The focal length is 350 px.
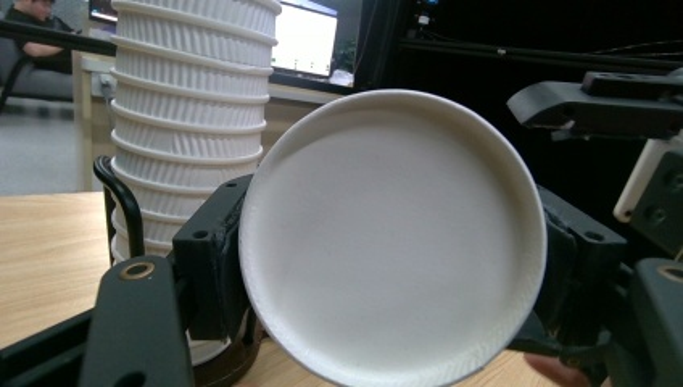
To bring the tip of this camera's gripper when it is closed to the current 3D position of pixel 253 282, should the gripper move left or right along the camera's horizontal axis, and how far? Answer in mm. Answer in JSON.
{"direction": "left", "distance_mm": 29}

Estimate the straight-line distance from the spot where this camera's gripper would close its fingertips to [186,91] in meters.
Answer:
0.106

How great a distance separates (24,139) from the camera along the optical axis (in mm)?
2291

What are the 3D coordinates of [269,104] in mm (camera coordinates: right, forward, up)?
(-349, 1703, 437)

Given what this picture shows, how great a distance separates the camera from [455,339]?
7.9cm

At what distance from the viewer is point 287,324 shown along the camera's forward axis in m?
0.080

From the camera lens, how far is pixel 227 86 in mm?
167

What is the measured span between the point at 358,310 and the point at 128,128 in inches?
5.94

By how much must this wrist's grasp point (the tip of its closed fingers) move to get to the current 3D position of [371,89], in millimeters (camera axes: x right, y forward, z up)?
(119, 1399, 458)

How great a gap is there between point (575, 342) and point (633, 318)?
17mm

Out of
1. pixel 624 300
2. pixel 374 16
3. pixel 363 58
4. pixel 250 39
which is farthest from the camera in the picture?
pixel 363 58

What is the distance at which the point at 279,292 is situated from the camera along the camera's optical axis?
0.268 ft

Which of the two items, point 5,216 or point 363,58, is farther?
point 363,58

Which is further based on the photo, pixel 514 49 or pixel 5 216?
pixel 514 49

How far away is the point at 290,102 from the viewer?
5.786ft

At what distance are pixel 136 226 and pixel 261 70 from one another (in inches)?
3.84

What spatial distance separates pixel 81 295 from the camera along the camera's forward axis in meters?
0.265

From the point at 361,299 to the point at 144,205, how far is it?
0.140m

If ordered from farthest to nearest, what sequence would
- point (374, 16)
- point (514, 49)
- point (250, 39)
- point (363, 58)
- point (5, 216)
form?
point (363, 58) → point (374, 16) → point (514, 49) → point (5, 216) → point (250, 39)

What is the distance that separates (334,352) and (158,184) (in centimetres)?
13.1

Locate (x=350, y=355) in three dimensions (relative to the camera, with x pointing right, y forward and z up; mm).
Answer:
(2, 80, -37)

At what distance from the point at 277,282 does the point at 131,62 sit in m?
0.139

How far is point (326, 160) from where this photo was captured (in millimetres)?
83

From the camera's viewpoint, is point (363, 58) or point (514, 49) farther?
point (363, 58)

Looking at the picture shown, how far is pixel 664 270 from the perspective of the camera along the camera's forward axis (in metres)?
0.064

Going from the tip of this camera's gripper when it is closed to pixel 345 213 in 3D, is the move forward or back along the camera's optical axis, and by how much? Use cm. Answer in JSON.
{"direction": "back", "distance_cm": 3.0}

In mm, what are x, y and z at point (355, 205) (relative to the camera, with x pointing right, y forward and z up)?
(3, 83, -3)
